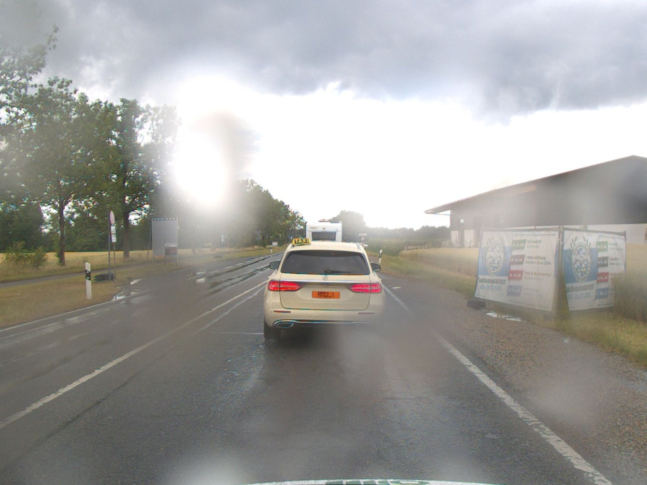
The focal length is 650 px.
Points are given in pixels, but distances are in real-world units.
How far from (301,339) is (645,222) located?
7671 centimetres

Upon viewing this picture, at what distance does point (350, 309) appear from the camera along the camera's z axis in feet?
29.4

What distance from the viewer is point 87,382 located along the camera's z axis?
7.21m

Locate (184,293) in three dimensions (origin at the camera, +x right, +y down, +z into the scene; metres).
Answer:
(-4.22, 1.48, 20.00)

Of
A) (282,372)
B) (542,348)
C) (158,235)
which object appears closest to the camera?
(282,372)

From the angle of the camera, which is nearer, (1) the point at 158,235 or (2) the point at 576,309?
(2) the point at 576,309

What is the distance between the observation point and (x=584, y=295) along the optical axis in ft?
46.5

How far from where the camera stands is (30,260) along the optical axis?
38740 millimetres

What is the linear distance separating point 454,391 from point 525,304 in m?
8.76

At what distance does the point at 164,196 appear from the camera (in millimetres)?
57647

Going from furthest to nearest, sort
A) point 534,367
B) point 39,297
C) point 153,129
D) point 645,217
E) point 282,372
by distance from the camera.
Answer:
point 645,217, point 153,129, point 39,297, point 282,372, point 534,367

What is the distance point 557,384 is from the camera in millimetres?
7188

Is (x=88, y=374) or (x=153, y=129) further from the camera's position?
(x=153, y=129)

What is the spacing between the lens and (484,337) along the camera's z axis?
1094cm

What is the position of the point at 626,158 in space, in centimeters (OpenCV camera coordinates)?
(3547, -943, 7548)

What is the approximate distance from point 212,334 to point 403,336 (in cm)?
308

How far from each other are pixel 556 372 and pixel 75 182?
125 ft

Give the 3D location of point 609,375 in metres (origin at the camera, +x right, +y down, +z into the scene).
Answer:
(3.53, 1.57, 7.97)

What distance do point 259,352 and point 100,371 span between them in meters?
2.10

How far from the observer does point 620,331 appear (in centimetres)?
1122

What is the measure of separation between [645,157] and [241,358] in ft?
252

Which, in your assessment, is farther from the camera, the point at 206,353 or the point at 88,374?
the point at 206,353

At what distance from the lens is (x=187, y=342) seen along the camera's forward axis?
31.7ft
